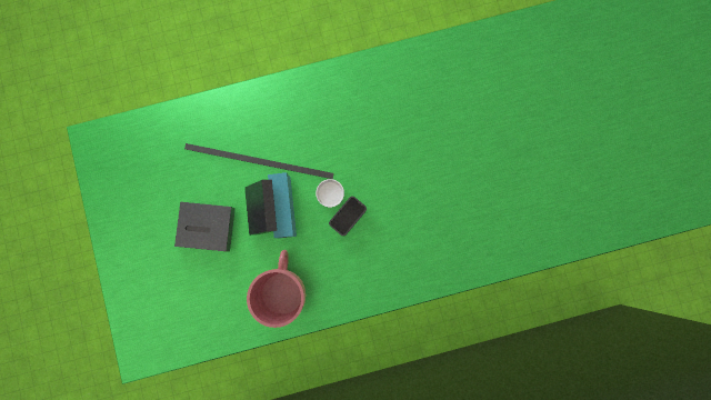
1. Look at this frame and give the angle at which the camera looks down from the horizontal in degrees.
85 deg
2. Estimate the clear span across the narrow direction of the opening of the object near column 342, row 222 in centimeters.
3.4 cm
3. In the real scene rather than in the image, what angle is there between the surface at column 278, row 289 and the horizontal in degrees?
0 deg
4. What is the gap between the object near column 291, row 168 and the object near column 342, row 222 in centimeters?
5.0 cm
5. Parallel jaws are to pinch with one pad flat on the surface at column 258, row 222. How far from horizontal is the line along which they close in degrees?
34 deg
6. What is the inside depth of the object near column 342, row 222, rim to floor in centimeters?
2.4 cm
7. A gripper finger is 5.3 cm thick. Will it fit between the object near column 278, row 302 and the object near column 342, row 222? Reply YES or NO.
YES
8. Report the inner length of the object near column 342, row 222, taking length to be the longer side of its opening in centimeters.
6.6 cm
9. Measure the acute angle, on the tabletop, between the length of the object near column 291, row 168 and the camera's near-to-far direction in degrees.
77 deg
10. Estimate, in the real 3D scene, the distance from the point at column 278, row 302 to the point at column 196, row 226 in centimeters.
20.9 cm
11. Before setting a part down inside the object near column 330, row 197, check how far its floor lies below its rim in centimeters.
1.1 cm
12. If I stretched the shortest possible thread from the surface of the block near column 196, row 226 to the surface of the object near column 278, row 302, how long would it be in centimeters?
8.2 cm
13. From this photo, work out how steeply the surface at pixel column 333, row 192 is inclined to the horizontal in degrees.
1 deg
